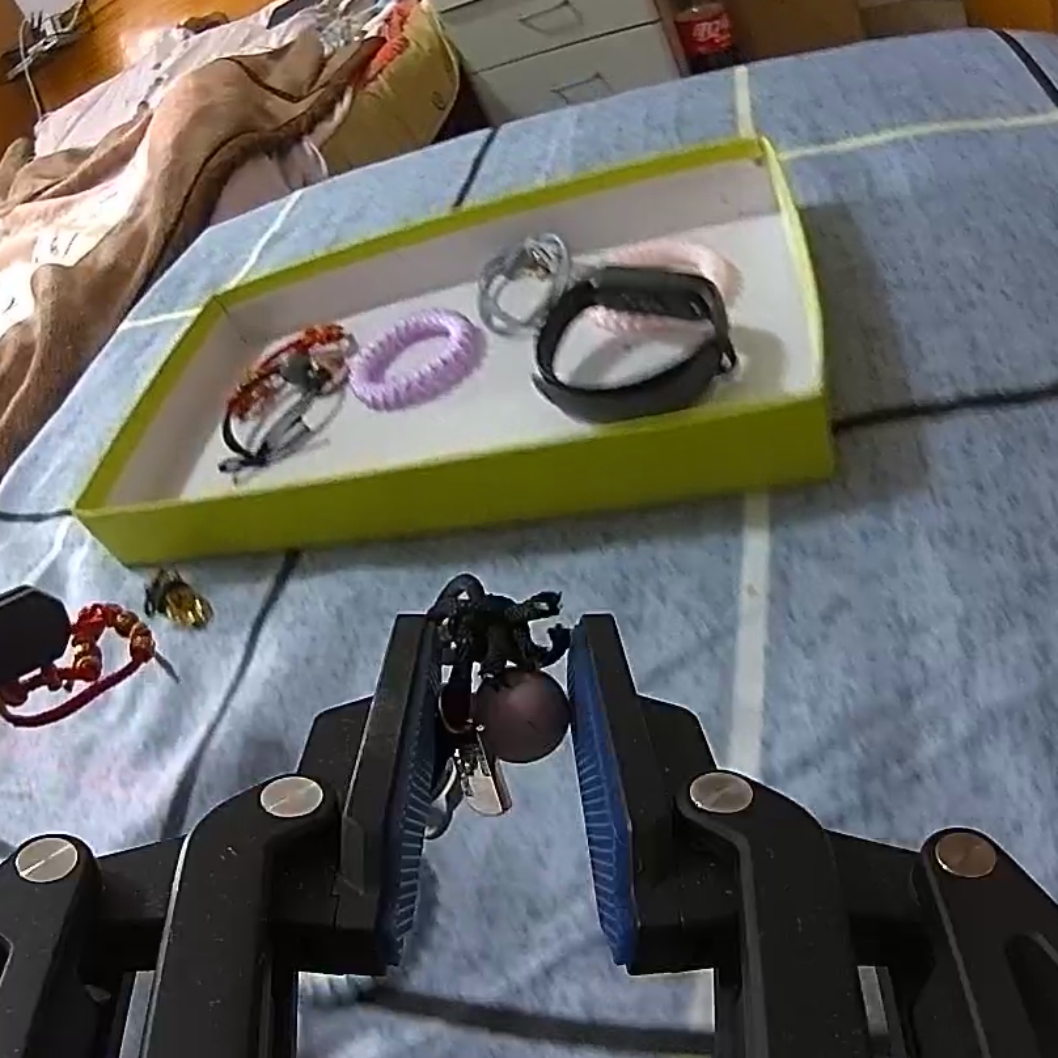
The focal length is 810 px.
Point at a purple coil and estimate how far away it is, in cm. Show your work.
Position in the image: (432, 379)
Edge pixels: (359, 400), (473, 323)
Size in pixels = sqrt((473 - 359)^2 + (400 - 323)^2) = 138 px
Real size ≈ 5.3 cm
Distance from the camera = focal length * real size / size in pixels = 810 * 5.3 / 138 = 31.1 cm
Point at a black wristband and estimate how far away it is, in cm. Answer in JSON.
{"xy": [621, 290], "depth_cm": 26.1}
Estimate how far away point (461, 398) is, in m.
0.294
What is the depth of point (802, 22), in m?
1.376
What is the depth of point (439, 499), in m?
0.235
